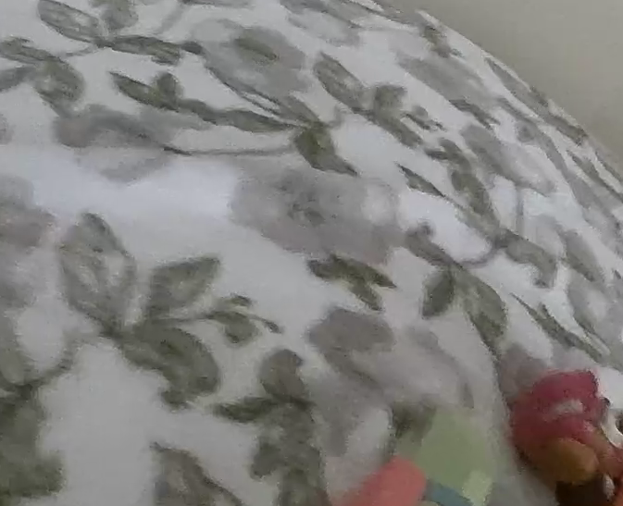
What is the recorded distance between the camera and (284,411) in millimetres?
177

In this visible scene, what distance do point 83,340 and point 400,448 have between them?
111 mm

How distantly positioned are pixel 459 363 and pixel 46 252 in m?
0.159

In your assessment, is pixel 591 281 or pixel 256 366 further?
pixel 591 281

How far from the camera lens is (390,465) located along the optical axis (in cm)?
16.5

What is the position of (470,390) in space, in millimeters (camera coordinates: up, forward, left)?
(-49, 214, -64)

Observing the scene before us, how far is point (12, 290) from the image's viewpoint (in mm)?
165

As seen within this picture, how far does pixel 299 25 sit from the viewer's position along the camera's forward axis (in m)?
0.340

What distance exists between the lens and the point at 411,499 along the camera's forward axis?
0.155 m

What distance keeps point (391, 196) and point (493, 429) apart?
104mm

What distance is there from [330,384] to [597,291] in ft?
0.612

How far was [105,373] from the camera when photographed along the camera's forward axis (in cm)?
16.1

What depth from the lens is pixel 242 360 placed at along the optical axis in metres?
0.181

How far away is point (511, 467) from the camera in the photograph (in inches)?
7.98

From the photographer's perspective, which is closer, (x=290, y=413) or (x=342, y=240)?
(x=290, y=413)

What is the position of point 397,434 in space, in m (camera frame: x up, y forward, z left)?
(-0.060, 0.189, -0.031)

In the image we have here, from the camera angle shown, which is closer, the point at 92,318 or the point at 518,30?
the point at 92,318

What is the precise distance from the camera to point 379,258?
0.771ft

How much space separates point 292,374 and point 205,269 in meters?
0.047

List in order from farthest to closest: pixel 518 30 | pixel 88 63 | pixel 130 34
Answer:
pixel 518 30
pixel 130 34
pixel 88 63

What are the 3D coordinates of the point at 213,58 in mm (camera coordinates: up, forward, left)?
(103, 284, 44)

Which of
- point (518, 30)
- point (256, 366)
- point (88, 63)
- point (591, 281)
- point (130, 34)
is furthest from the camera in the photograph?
point (518, 30)

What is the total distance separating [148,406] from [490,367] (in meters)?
0.140
